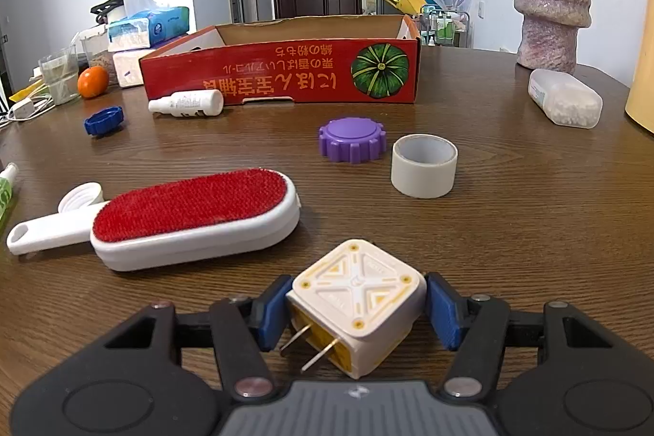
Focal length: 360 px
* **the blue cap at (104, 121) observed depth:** 332 mm.
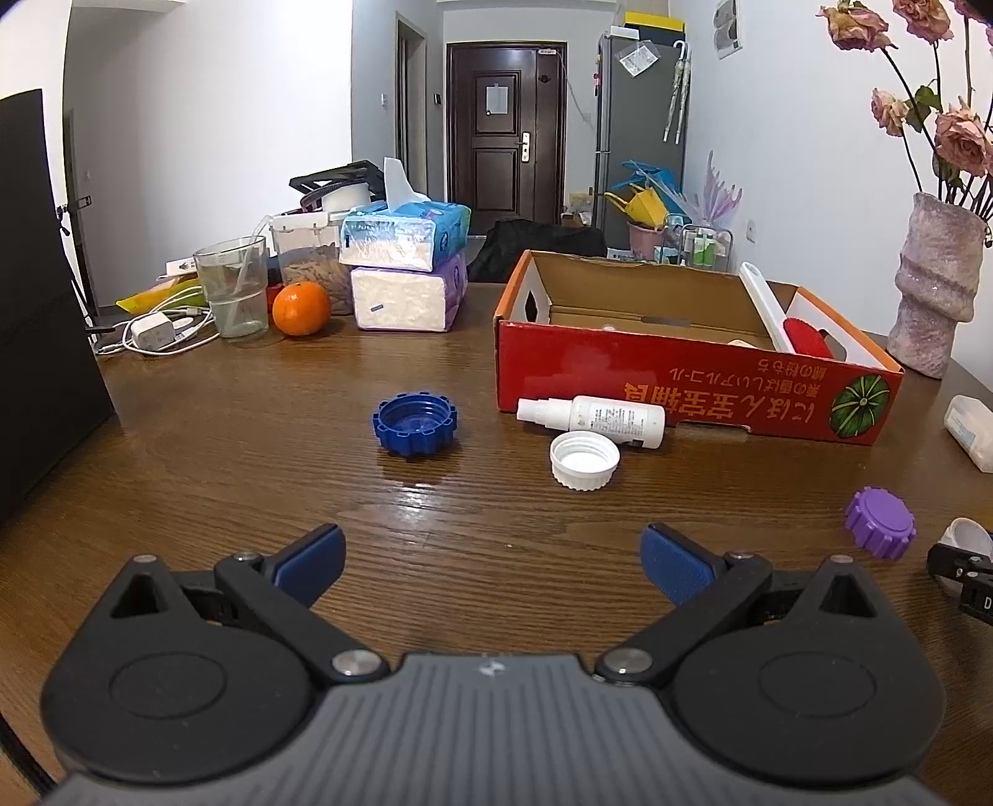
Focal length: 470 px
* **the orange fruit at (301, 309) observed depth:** 440 mm.
